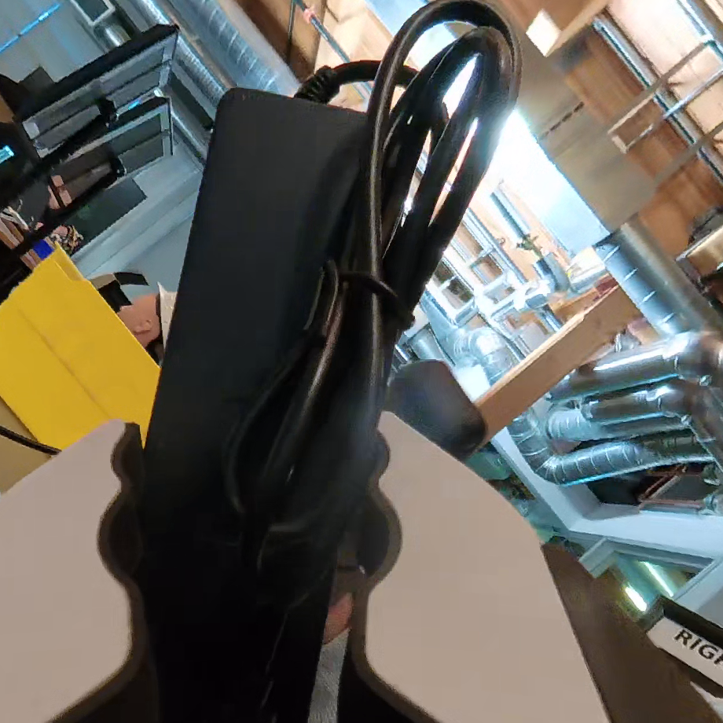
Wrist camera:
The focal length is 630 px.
Prompt: The surface at (438,629) is less than 40 mm from camera, true? Yes or no?
Response: no

Prompt: Please give distance of the surface at (286,618) from the surface at (680,347).
Response: 2919 mm

Prompt: The surface at (574,134) or the surface at (535,438): which one is nearer the camera?
Response: the surface at (574,134)

